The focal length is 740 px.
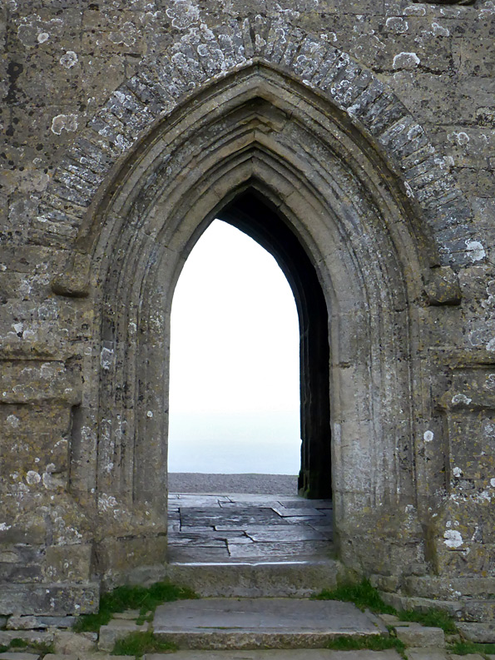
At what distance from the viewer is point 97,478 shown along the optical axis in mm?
4362

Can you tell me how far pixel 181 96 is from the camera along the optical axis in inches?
179

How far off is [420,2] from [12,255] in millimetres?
3119

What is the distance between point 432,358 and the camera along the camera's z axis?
14.9 ft

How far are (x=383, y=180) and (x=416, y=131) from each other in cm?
38

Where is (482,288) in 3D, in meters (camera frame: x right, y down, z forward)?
(1.45, -0.26, 4.57)

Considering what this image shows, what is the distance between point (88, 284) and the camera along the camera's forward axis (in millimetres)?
4370

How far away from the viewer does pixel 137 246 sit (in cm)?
461

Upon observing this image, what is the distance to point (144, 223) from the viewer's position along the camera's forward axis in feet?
15.2

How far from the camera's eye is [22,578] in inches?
163

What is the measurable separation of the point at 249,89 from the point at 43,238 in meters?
1.59

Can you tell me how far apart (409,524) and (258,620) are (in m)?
1.06

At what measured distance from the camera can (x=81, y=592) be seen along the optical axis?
409 centimetres

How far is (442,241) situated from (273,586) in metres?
2.34

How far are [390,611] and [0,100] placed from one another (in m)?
3.83

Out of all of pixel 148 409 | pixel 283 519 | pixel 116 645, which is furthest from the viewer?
pixel 283 519

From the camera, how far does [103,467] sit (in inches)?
173

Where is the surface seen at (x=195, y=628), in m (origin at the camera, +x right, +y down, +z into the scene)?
(-0.28, 1.57, 3.99)

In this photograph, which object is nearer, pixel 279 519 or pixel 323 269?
pixel 323 269

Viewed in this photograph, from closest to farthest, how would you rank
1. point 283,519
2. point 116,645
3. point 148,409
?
point 116,645 → point 148,409 → point 283,519

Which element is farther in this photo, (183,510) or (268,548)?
(183,510)

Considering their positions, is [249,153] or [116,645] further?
[249,153]

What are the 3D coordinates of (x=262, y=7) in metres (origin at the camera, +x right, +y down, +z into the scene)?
(0.10, -2.10, 4.73)
